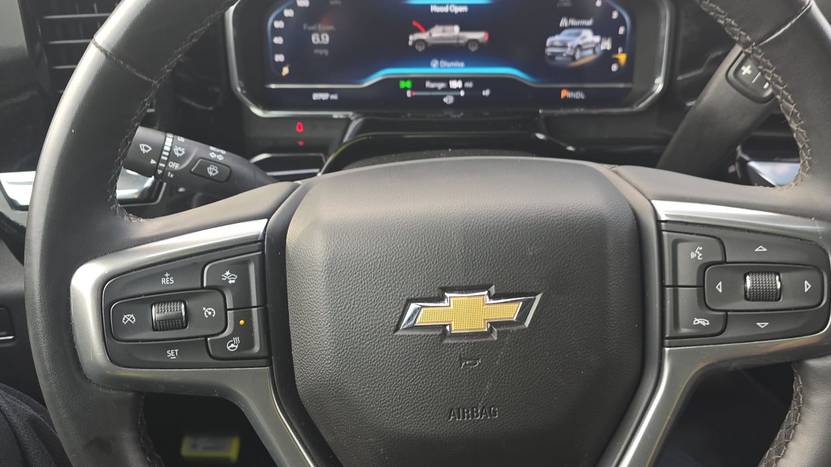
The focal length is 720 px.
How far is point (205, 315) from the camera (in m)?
0.33
